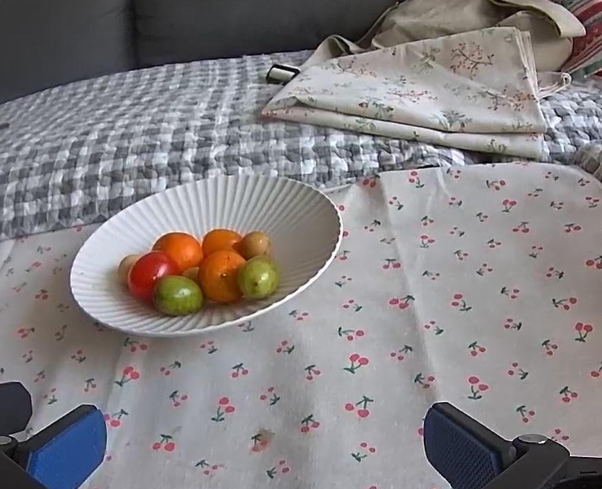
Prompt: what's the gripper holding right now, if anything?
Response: nothing, jaws are open and empty

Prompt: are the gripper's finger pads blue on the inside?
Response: yes, blue pads

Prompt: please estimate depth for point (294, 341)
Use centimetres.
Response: 34.3 centimetres

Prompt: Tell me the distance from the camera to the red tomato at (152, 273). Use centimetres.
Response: 35.9 centimetres

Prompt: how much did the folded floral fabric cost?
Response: Can't tell, the photo doesn't show its price.

